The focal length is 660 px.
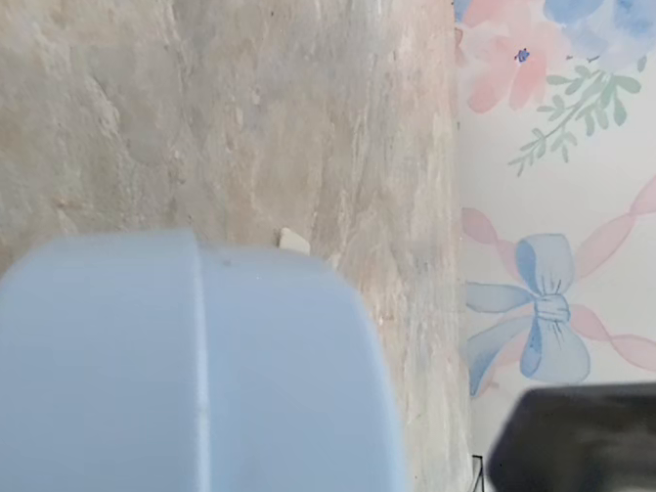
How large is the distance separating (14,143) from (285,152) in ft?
0.467

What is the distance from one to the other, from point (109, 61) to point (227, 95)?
0.062 m

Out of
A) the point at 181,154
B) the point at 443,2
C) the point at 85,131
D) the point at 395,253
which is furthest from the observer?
the point at 443,2

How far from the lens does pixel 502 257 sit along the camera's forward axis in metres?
0.749

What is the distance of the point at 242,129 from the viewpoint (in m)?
0.216

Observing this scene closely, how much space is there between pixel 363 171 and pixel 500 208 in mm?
418

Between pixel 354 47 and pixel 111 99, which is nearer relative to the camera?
pixel 111 99

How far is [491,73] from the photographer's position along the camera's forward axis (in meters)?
0.747

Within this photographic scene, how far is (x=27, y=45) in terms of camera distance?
4.75 inches

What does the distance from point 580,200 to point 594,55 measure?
131mm

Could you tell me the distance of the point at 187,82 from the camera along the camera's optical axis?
0.596 ft

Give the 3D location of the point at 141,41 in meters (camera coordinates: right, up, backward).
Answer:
(-0.047, 0.048, -0.159)

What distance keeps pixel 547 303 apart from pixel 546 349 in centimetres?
4.4

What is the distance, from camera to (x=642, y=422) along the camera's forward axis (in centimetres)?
9.8

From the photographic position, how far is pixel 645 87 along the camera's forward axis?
0.713m

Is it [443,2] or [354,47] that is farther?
[443,2]

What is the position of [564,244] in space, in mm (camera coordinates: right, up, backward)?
(222, 1, -734)

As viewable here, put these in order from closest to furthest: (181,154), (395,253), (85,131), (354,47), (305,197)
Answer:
1. (85,131)
2. (181,154)
3. (305,197)
4. (354,47)
5. (395,253)

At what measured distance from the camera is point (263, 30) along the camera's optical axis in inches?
9.27

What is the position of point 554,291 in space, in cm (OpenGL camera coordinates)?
(21.5, -4.4, -73.6)

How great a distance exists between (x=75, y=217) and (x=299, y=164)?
0.141 meters

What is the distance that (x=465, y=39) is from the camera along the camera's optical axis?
751mm

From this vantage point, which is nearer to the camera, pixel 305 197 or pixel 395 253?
pixel 305 197
